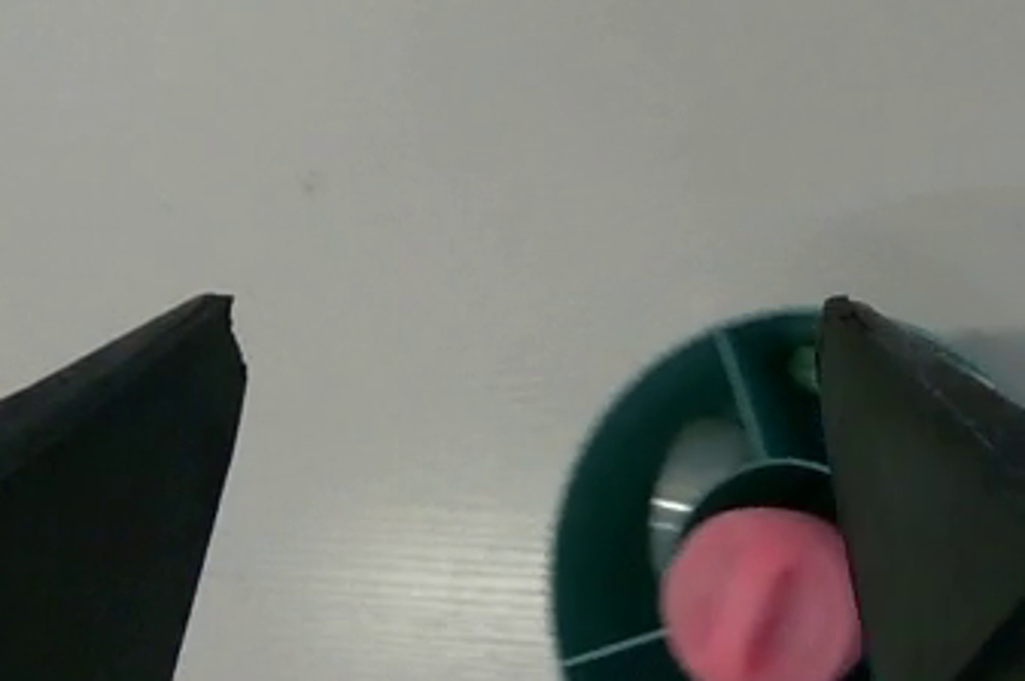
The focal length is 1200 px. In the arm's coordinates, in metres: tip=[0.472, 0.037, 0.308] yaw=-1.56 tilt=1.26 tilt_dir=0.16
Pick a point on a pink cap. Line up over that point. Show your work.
Pink cap: at (758, 594)
Spot straight below the gripper: (914, 515)
Gap right in the image ≈ -0.010 m
Gap up in the image ≈ -0.029 m
Image right, in the arm's axes = (cos(yaw), sin(yaw)) = (cos(-1.56), sin(-1.56)) = (0.011, -1.000)
Image up, in the arm's axes = (-sin(yaw), cos(yaw)) = (1.000, 0.011)
Move = gap right × image right + gap up × image up = -0.010 × (0.011, -1.000) + (-0.029) × (1.000, 0.011) = (-0.029, 0.010) m
New position = tip + move = (0.472, 0.037) + (-0.029, 0.010) = (0.443, 0.047) m
Length of the move = √((-0.029)² + 0.010²) = 0.031 m
Already lined up (within 0.02 m)? 0.031 ≥ 0.02, so no
